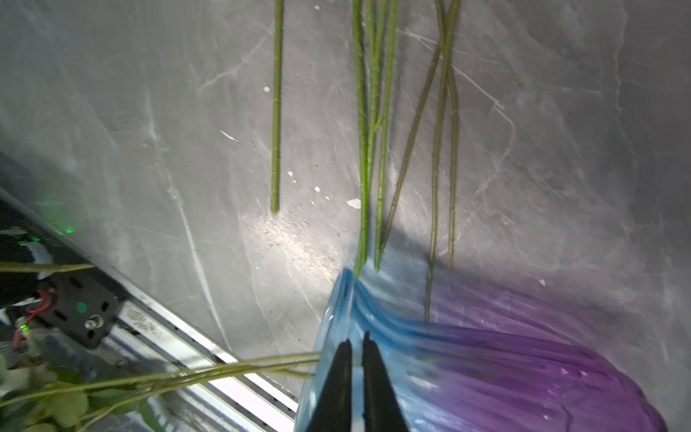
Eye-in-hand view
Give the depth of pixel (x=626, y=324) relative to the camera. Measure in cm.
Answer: 21.8 centimeters
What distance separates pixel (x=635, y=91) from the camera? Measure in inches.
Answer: 7.4 inches
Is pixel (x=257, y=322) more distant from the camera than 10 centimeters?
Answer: yes
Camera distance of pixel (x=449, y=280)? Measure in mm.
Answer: 230 millimeters
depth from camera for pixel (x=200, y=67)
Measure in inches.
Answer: 8.8 inches
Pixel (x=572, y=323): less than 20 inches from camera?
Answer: yes
